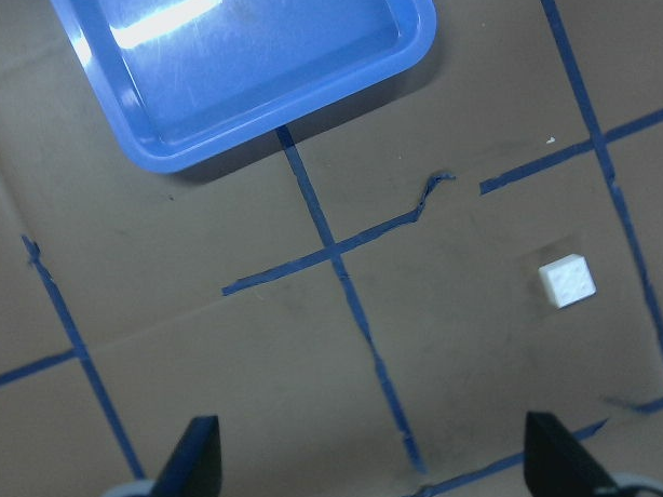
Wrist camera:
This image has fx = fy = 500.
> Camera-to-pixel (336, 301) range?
439 millimetres
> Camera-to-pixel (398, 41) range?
405 millimetres
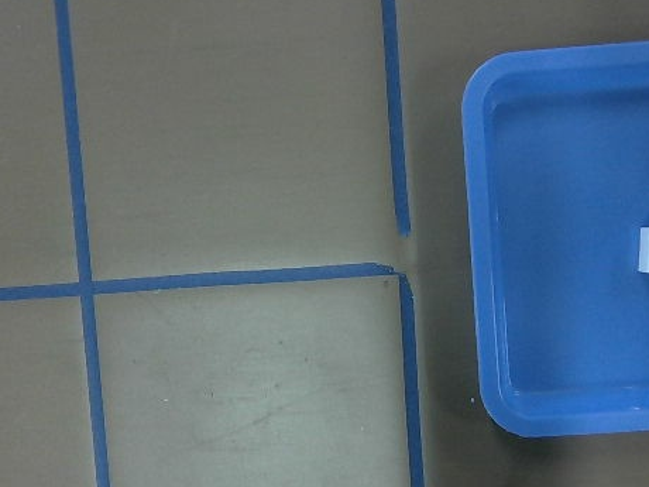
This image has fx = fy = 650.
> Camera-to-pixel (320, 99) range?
490 millimetres
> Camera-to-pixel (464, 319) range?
480 millimetres
